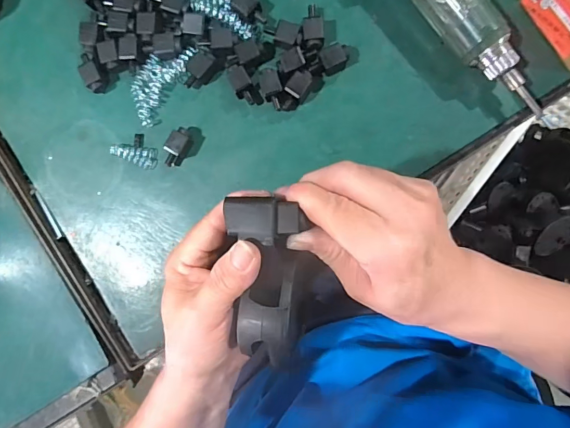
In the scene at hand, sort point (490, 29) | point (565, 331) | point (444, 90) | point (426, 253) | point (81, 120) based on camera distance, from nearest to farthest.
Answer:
point (426, 253) < point (565, 331) < point (490, 29) < point (444, 90) < point (81, 120)

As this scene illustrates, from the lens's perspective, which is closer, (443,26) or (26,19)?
(443,26)

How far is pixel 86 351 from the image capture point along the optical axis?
38.8 cm

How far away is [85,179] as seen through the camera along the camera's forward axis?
396 mm

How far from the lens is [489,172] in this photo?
705 millimetres

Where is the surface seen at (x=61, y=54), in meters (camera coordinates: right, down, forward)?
(-0.227, -0.161, 0.392)

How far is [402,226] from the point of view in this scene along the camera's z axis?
204 millimetres

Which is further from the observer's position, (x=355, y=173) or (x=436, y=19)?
(x=436, y=19)

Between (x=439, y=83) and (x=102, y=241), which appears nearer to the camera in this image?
(x=439, y=83)

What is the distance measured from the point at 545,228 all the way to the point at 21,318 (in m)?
0.922

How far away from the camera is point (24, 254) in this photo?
15.61 inches

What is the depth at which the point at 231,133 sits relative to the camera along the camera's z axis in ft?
1.232

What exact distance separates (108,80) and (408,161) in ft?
0.988

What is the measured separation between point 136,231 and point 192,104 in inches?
5.52

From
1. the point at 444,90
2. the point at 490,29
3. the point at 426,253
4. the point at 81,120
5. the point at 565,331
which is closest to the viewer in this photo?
the point at 426,253

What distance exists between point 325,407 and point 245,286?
0.186 metres

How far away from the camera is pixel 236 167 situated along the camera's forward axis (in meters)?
0.374

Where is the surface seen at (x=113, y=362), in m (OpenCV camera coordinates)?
(-0.173, 0.149, 0.389)

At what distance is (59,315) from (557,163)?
3.310 feet

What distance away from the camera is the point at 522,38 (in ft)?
1.130

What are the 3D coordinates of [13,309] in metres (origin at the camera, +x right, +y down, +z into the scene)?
(-0.288, 0.101, 0.408)

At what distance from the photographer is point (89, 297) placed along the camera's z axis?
15.63 inches

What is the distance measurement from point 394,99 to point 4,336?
466mm
